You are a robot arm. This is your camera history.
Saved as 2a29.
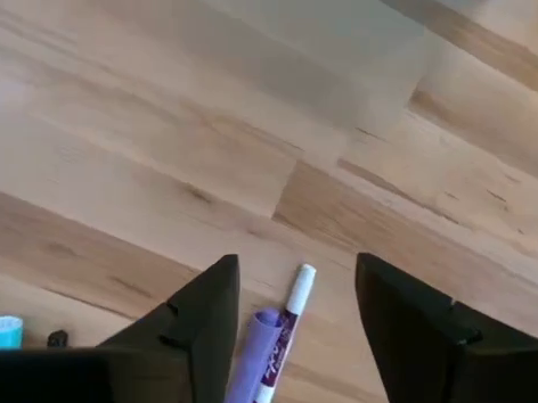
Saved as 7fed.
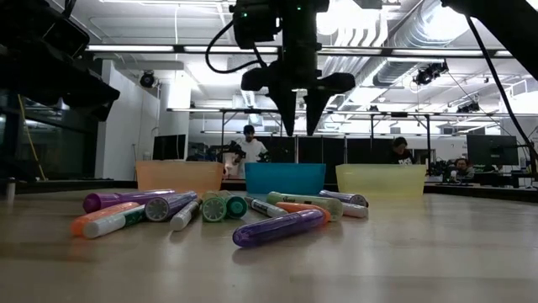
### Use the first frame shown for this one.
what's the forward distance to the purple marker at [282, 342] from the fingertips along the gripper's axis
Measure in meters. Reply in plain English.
Along the gripper's pointing direction, the purple marker at [282, 342] lies ahead of the fingertips by 0.082 meters.

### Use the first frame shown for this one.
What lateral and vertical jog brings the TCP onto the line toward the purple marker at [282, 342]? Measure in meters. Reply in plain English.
The planar move that aligns the end effector with the purple marker at [282, 342] is 0.000 meters to the left and 0.099 meters down.

